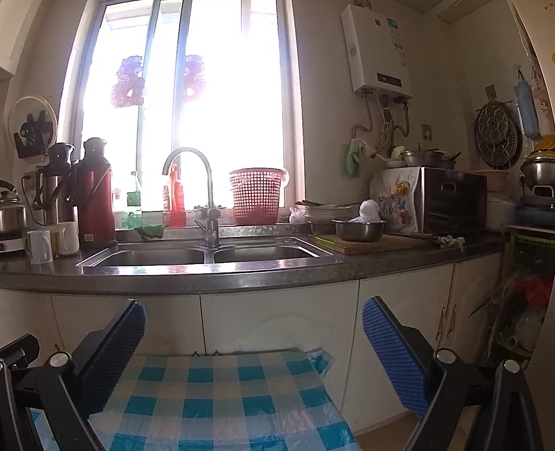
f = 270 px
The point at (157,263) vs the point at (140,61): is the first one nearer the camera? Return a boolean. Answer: True
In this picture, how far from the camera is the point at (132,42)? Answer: Maybe 1.047 m.
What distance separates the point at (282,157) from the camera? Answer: About 1.273 m from the camera.
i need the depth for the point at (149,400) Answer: Close to 0.392 m.
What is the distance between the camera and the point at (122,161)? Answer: Estimated at 1.101 m.
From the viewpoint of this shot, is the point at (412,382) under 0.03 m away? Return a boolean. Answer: False
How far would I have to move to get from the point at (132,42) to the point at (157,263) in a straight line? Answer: I get 1.189 m.
